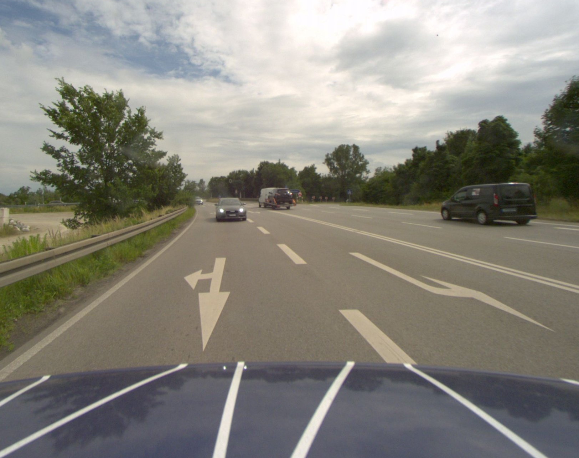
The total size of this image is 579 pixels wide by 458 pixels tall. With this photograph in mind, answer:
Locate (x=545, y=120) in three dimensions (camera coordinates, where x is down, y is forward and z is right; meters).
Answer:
(-7.07, 22.96, 16.04)

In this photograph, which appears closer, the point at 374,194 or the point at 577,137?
the point at 577,137

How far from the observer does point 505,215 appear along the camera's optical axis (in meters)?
14.2

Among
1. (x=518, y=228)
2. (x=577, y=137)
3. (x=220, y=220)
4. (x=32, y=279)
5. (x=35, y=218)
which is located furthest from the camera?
(x=35, y=218)

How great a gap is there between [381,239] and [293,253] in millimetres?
4056

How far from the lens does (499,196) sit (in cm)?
1446

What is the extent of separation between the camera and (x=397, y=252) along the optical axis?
956 centimetres

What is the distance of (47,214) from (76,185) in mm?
50145

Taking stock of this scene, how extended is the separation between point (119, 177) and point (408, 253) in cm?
1371

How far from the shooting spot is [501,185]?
1267 inches

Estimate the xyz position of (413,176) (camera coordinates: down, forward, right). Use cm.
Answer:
(-799, 5125, 1787)

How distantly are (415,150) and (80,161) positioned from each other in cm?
4864

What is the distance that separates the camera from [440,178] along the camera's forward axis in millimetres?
42318

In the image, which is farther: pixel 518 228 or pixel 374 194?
pixel 374 194

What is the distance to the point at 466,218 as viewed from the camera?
1640cm

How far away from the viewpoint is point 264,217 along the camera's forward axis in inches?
945

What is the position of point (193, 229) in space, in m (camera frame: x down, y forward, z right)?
(0.02, 16.17, -5.03)

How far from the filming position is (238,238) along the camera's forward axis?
12.8 meters

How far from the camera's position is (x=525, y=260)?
8519mm

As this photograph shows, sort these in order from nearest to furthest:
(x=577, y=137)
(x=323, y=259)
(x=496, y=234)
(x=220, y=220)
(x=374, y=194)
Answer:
(x=323, y=259)
(x=496, y=234)
(x=220, y=220)
(x=577, y=137)
(x=374, y=194)

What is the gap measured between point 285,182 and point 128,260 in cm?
5927

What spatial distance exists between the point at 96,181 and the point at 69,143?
2.26m

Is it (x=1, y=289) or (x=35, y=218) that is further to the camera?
(x=35, y=218)
